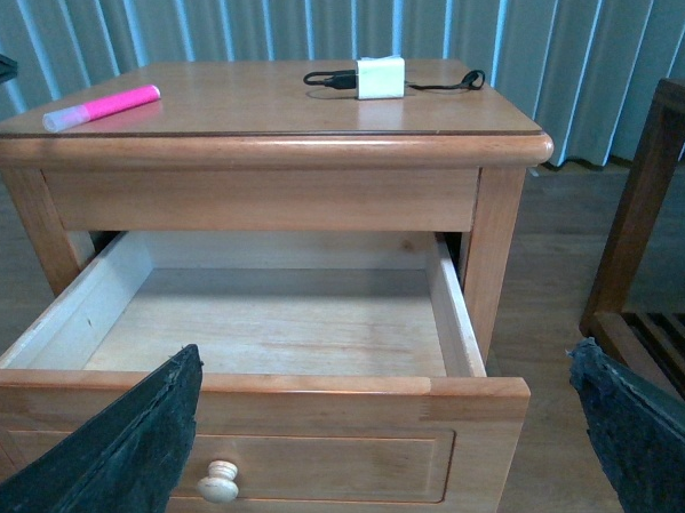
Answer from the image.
(1) dist point x=510, y=429 to the drawer at x=319, y=454? I need it in cm. If it isn't there, say "unknown".
Solution: 11.7
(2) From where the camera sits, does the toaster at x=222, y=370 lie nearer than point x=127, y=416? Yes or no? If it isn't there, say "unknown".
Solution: unknown
(3) please estimate depth for point x=114, y=125
I need it in cm.
Solution: 38.8
